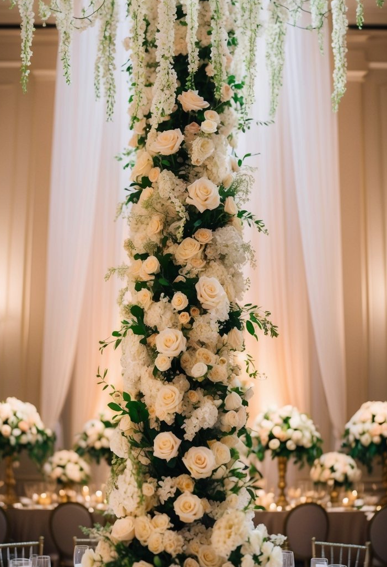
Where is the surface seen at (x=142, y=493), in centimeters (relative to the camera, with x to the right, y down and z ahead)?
(-17, 70, 237)

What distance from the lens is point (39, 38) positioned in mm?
7356

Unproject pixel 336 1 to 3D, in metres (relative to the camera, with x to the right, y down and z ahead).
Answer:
(0.70, -1.37, 3.46)

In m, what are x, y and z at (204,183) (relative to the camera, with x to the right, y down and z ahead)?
(0.04, -0.35, 2.48)

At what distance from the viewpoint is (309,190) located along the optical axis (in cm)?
702

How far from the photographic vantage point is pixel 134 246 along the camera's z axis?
263 cm

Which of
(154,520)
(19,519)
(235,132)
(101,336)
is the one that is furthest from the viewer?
(101,336)

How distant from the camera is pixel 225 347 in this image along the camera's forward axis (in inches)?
99.5

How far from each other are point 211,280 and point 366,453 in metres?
3.99

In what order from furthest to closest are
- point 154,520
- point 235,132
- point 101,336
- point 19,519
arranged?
point 101,336 > point 19,519 > point 235,132 > point 154,520

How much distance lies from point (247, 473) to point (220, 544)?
1.17ft

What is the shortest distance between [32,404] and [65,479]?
3.77ft

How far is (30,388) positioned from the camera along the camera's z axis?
6913 millimetres

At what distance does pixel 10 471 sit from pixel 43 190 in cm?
280

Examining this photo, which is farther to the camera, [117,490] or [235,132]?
[235,132]

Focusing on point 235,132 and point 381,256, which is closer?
point 235,132

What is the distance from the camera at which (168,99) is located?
8.48ft

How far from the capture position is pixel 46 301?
6.82m

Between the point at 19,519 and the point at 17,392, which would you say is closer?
the point at 19,519

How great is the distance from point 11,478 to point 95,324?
5.30ft

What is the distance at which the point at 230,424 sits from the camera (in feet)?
8.00

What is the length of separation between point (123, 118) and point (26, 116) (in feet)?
3.38

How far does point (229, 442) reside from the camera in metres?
2.47
